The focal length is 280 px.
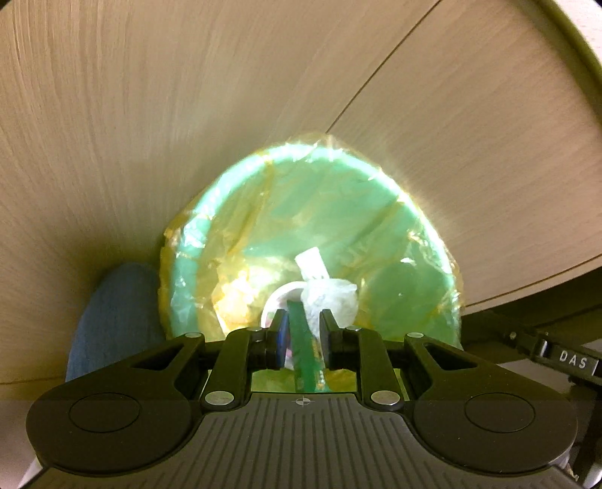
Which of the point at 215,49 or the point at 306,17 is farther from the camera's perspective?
the point at 306,17

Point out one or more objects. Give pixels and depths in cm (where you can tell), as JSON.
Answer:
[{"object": "wrapper", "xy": [331, 301]}, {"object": "green bin", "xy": [395, 240], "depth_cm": 36.9}, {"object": "small white scrap", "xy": [310, 265]}, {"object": "green strip", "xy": [303, 350]}]

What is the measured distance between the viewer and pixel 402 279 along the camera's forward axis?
1.228ft

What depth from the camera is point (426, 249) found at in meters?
0.34

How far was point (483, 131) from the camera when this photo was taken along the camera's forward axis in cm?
24.6

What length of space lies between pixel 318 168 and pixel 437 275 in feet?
0.65

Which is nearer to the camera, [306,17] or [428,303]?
[306,17]

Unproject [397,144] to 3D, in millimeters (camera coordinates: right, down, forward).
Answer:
(119, -129, 319)

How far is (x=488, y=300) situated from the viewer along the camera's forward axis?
0.39 metres

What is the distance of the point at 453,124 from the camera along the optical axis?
26.3 cm

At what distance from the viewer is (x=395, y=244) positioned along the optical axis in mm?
372

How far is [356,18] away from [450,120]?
15.5cm

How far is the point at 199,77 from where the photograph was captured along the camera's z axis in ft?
0.43

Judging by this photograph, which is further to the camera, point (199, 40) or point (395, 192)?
point (395, 192)

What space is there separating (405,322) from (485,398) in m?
0.34

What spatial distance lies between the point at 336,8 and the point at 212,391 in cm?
24.5

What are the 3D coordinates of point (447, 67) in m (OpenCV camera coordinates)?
(0.153, -0.191, 0.222)

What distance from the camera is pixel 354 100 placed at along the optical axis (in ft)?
0.99
